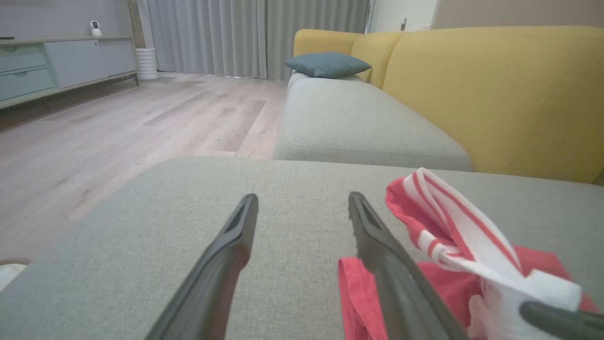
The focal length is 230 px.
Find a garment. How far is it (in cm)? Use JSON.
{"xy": [453, 232], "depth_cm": 12.5}
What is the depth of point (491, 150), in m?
0.627
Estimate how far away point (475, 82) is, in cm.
69.9
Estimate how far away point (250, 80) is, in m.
3.311
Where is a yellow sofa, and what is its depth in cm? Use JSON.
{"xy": [496, 89], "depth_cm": 62.0}
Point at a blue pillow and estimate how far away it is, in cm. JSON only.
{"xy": [328, 63], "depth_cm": 156.7}
